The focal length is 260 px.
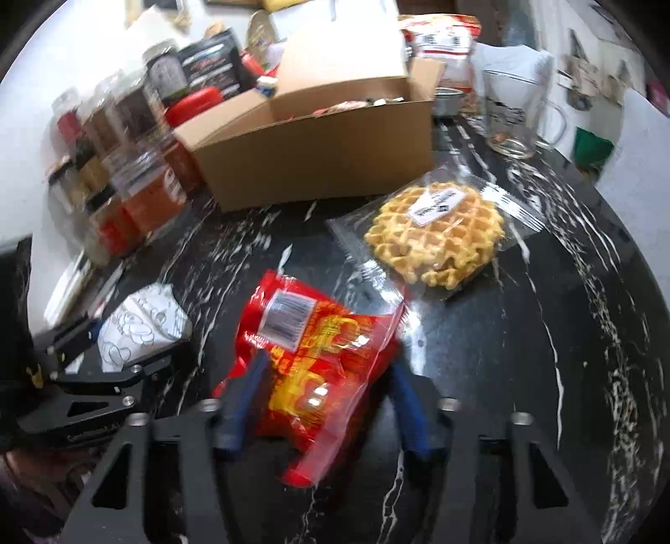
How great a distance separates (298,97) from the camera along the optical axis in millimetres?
344

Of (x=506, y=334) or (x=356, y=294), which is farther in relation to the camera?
(x=356, y=294)

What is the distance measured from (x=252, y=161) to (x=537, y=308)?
0.256 meters

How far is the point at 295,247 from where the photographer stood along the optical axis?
203mm

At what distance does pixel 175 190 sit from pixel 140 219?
6.2cm

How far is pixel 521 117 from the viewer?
0.186 metres

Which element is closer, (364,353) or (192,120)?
(364,353)

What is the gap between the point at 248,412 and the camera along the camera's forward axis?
0.077 metres

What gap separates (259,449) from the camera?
110 millimetres

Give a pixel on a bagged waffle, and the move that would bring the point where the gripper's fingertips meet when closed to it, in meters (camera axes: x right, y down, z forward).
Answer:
(436,234), offset (0.061, -0.066, 0.010)

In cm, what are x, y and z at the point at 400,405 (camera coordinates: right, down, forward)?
(2.7, 4.6, 9.0)

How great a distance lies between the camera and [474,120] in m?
0.347

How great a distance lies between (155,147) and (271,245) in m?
0.222

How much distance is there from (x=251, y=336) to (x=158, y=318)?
0.070m

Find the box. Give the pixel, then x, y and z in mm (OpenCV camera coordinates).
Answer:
[318,159], at (-9, -109, 202)

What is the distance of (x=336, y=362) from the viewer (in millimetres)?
107

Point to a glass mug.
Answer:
(515, 121)

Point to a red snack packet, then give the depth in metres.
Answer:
(318, 360), 0.109 metres

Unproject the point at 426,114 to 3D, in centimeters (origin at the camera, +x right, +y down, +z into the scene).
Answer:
(7.4, -13.2, 15.6)

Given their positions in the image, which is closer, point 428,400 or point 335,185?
point 428,400

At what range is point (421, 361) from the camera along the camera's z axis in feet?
0.403
